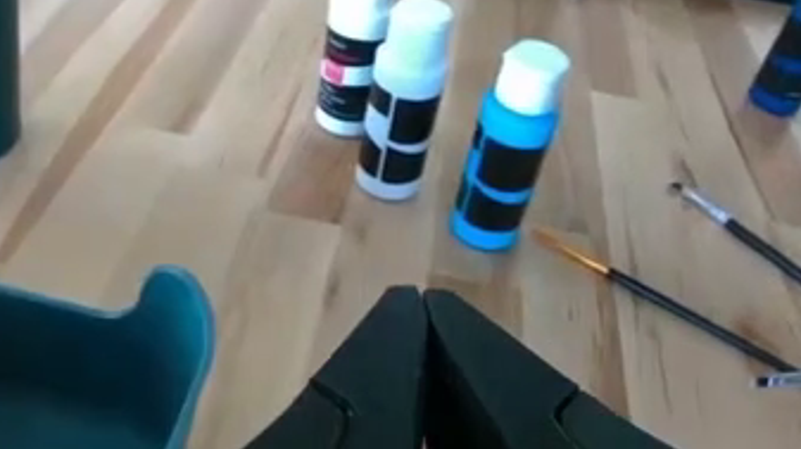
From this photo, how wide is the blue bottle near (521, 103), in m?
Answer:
About 0.03 m, judging by the image.
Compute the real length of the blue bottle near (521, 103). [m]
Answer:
That's around 0.10 m.
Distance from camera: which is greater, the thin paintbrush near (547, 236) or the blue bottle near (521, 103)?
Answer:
Probably the thin paintbrush.
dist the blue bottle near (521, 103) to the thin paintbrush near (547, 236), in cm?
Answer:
That's roughly 9 cm.
